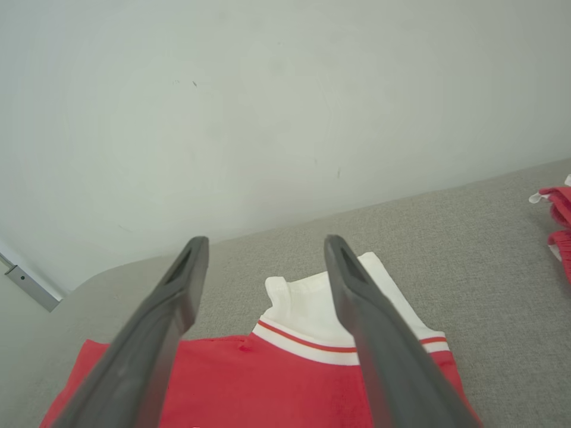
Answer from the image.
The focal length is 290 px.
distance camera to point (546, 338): 191 mm.
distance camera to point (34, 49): 499 mm.
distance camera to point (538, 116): 430 mm.
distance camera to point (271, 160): 552 mm.
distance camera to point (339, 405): 202 mm.
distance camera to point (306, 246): 376 mm.
